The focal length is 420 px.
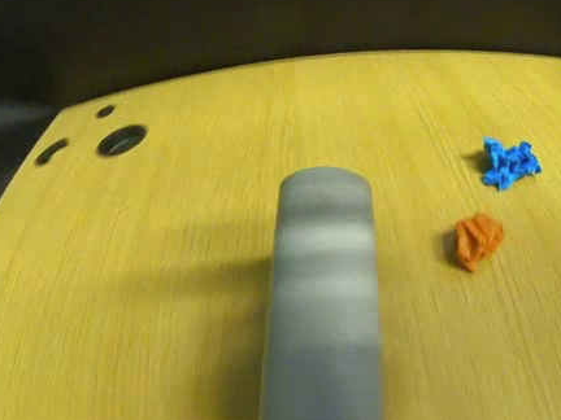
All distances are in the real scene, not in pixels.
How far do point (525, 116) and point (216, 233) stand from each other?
30.3 cm

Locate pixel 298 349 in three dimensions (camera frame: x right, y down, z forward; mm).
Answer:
(5, 45, 113)

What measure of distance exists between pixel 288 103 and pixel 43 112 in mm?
326

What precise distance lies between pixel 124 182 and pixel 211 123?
102 mm

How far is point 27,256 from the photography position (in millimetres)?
301

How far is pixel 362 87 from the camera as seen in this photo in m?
0.397

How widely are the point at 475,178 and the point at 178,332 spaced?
23.6cm

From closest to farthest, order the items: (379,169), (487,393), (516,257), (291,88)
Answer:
(487,393) → (516,257) → (379,169) → (291,88)

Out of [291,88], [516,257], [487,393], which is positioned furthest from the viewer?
[291,88]

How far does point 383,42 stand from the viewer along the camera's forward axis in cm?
44.2

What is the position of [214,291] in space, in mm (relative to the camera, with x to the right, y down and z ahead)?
(-40, 54, 242)

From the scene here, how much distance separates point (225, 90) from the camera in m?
0.436

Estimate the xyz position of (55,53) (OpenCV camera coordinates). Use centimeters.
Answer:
(-25.7, -21.7, 39.8)

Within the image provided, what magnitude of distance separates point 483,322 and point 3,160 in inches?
22.56

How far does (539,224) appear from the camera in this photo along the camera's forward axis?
0.241m

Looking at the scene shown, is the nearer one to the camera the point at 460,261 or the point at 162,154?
the point at 460,261

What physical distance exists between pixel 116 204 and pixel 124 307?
11.5 centimetres

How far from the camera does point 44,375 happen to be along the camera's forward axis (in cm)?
21.5

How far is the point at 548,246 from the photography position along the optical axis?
0.227 m

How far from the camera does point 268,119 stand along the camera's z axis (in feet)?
1.223

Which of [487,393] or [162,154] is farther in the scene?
[162,154]

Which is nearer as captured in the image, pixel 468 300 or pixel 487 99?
pixel 468 300

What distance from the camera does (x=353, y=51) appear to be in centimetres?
45.8
